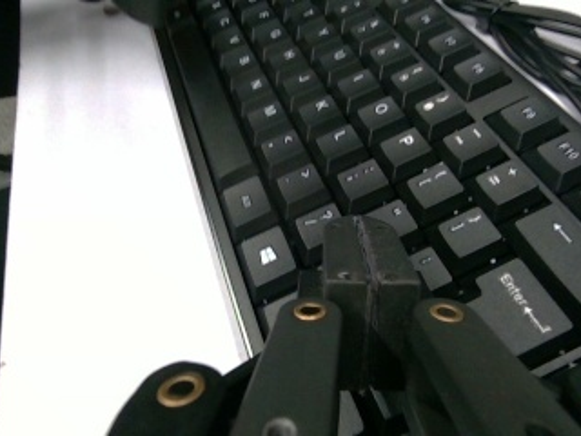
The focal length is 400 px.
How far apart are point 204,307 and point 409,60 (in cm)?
12.5

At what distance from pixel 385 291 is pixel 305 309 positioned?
0.01m

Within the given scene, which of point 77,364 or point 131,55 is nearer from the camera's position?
point 77,364

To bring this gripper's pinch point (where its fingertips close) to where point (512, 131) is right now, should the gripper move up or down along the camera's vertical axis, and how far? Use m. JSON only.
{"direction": "up", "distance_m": 0.035}

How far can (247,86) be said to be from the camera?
173 mm

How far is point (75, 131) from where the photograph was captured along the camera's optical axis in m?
0.21

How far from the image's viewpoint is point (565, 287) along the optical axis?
0.10 m

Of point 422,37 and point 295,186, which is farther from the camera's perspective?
point 422,37

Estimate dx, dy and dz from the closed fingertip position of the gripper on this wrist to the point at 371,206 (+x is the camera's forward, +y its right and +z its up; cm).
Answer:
(1.9, 1.1, 1.0)

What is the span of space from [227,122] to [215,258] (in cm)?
5.7

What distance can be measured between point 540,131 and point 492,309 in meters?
0.06

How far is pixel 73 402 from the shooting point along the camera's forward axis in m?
0.14

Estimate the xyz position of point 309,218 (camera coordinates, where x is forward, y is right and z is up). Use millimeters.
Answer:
(130, 6, 0)

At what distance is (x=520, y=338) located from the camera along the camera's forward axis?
0.10m

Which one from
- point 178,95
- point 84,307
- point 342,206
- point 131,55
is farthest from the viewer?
point 131,55

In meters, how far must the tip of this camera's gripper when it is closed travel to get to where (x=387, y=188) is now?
0.03

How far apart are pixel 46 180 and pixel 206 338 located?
0.13m

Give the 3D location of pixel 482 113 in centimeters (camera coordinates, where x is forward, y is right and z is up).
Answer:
(13.7, 6.9, 3.7)

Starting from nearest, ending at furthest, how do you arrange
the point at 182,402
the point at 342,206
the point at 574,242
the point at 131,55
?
the point at 182,402 < the point at 574,242 < the point at 342,206 < the point at 131,55

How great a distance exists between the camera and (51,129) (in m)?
0.22

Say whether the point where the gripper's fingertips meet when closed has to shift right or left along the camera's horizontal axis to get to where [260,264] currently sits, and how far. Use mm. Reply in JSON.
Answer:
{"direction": "left", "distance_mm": 25}

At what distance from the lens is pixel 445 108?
13.8 centimetres

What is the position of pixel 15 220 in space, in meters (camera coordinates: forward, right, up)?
(0.189, -0.126, -0.001)

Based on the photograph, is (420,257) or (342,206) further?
(342,206)

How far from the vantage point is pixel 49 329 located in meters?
0.15

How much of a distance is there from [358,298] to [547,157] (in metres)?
0.09

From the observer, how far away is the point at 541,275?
10.3 cm
